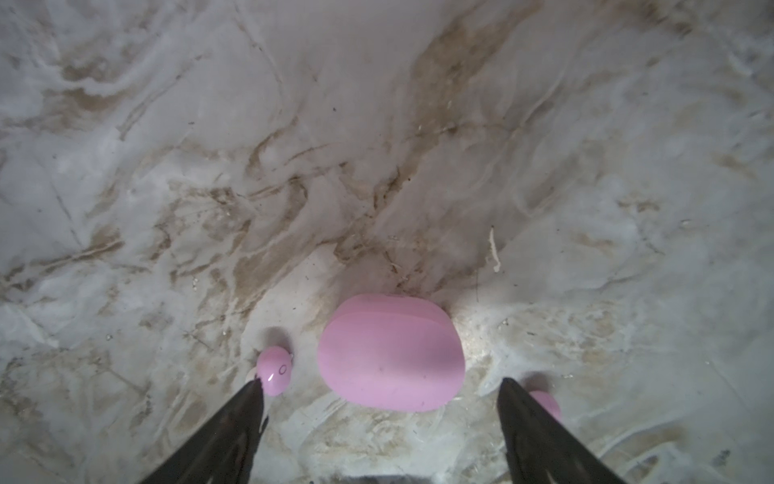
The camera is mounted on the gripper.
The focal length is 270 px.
[request] What's the left-right and up-down distance between where the gripper is pointing and the pink charging case at (391,358)? No need to be exact.
[reply] 5 mm to the right and 2 mm up
[request] How far is the pink charging case at (391,358) from where the picture was taken?
Options: 105 mm | 59 mm
[reply] 105 mm
